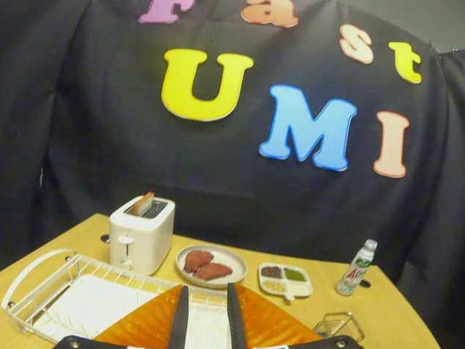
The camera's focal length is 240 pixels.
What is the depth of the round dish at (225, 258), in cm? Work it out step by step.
Physical size ≈ 20.3 cm
Opposite edges: (175, 262), (246, 271)
Size in pixels = √((246 - 175)² + (271 - 262)²) = 72 px
Depth = focal length × physical size / size in pixels = 240 × 20.3 / 72 = 67.7 cm
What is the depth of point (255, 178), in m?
0.877
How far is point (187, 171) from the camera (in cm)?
88.3
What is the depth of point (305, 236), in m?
0.896
